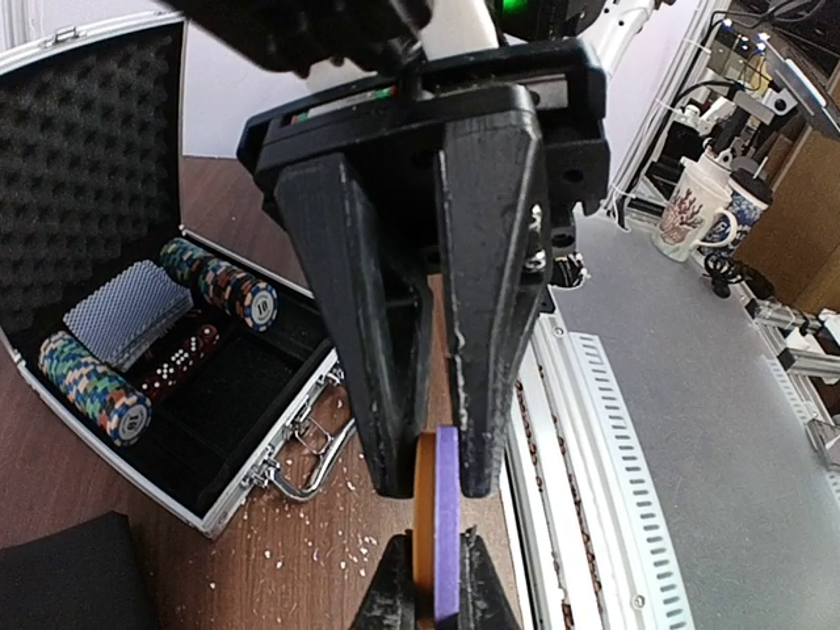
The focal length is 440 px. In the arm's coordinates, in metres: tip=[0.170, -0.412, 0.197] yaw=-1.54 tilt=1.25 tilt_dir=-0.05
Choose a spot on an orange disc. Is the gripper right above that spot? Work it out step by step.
Orange disc: at (424, 469)
Where the gripper would land: (436, 553)
Gap right in the image ≈ -0.008 m
Gap up in the image ≈ 0.009 m
Image right, in the arm's axes = (cos(yaw), sin(yaw)) = (cos(-1.54), sin(-1.54)) = (0.031, -1.000)
Image up, in the arm's axes = (-sin(yaw), cos(yaw)) = (1.000, 0.031)
Move = gap right * image right + gap up * image up = -0.008 * (0.031, -1.000) + 0.009 * (1.000, 0.031) = (0.009, 0.008) m
Target = tip + move = (0.170, -0.412) + (0.009, 0.008) = (0.179, -0.404) m
Distance to move = sqrt(0.009^2 + 0.008^2) = 0.012 m
Lined up (within 0.02 m)? 0.012 < 0.02, so yes
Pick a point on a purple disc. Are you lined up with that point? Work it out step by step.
Purple disc: at (448, 478)
Where the gripper would land: (436, 553)
Gap right in the image ≈ -0.004 m
Gap up in the image ≈ 0.006 m
Image right, in the arm's axes = (cos(yaw), sin(yaw)) = (cos(-1.54), sin(-1.54)) = (0.031, -1.000)
Image up, in the arm's axes = (-sin(yaw), cos(yaw)) = (1.000, 0.031)
Move = gap right * image right + gap up * image up = -0.004 * (0.031, -1.000) + 0.006 * (1.000, 0.031) = (0.006, 0.004) m
Target = tip + move = (0.170, -0.412) + (0.006, 0.004) = (0.176, -0.408) m
Distance to move = sqrt(0.006^2 + 0.004^2) = 0.007 m
Lined up (within 0.02 m)? 0.007 < 0.02, so yes
